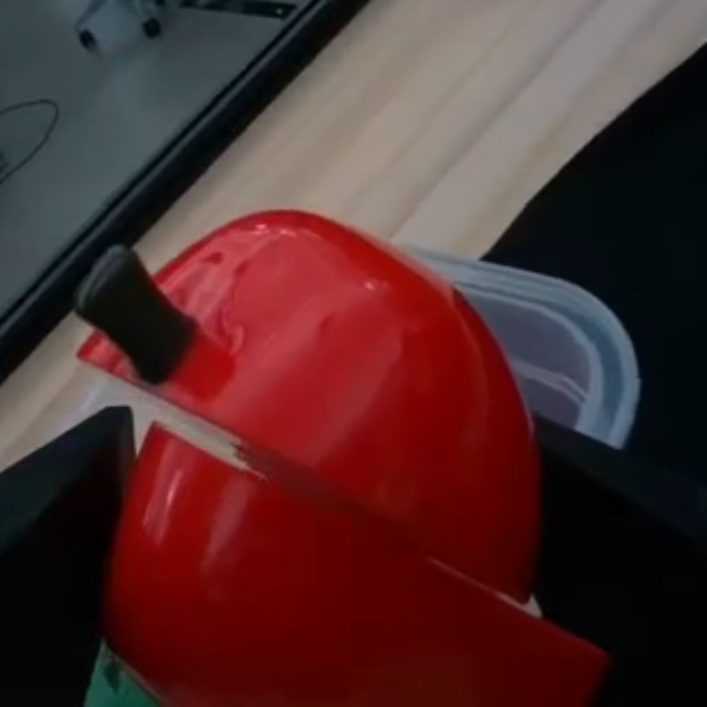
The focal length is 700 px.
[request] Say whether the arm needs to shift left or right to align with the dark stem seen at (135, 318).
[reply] Left
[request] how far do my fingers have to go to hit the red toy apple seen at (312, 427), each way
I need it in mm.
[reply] 4 millimetres to the left, 21 millimetres up, 33 millimetres back
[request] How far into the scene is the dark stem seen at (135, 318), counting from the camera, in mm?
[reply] 80 millimetres
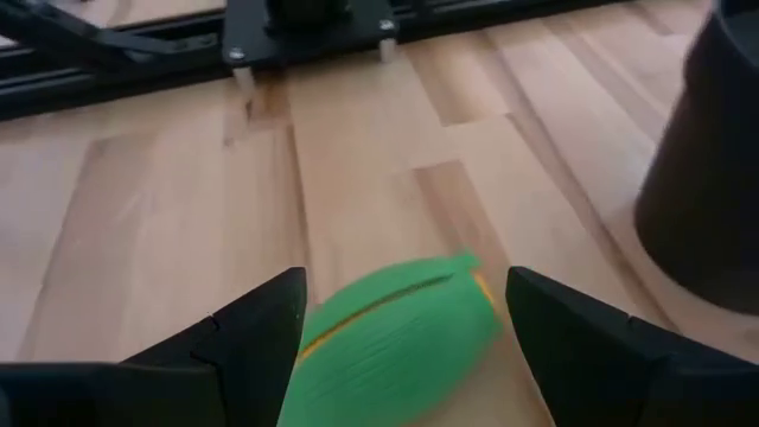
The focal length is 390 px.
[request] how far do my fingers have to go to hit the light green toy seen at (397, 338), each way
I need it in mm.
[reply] 4 millimetres to the left, 31 millimetres down, 15 millimetres forward
